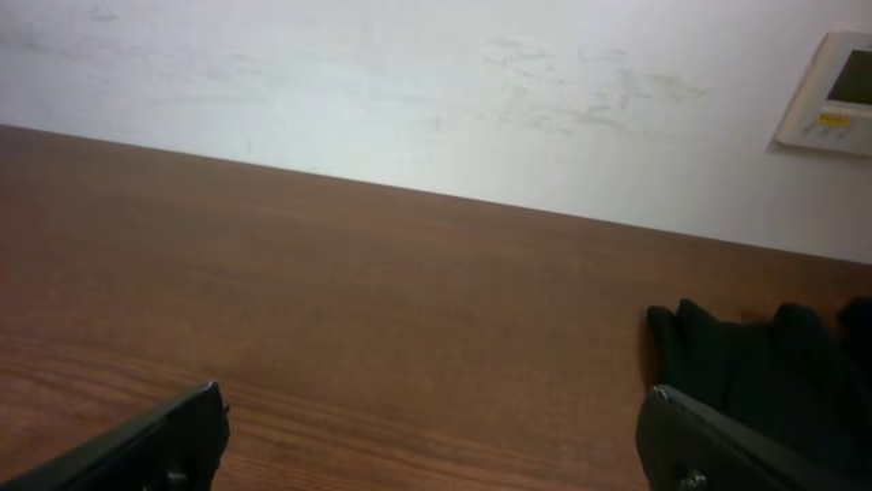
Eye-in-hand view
What's the along-axis gap between the gripper tips and the black cloth at pixel <767, 370>? Measure in centimetres. Use a full sentence.
Answer:
Along the tool axis, the black cloth at pixel <767, 370> sits beyond the tool tip by 22.2 centimetres.
What side-to-side motion aligns the claw with the black cloth at pixel <767, 370>? Measure in centimetres. Use a full sentence.
Answer:
To line the gripper up with the black cloth at pixel <767, 370>, it needs to move 28.2 centimetres to the right.
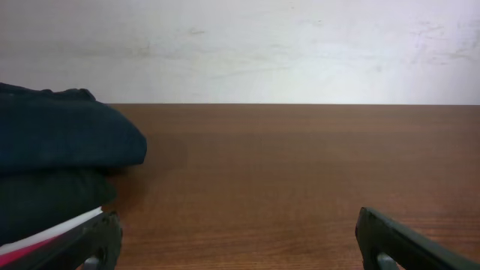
What's the along-axis gap between the gripper tips and the black cloth at pixel <47, 196>? Measure in centimetres. Use a full sentence.
Answer:
Along the tool axis, the black cloth at pixel <47, 196> sits beyond the tool tip by 11.1 centimetres.
What side-to-side motion aligns the claw with the black cloth at pixel <47, 196>? Measure in centimetres. Use a full sentence.
Answer:
To line the gripper up with the black cloth at pixel <47, 196>, it needs to move 18.5 centimetres to the left.
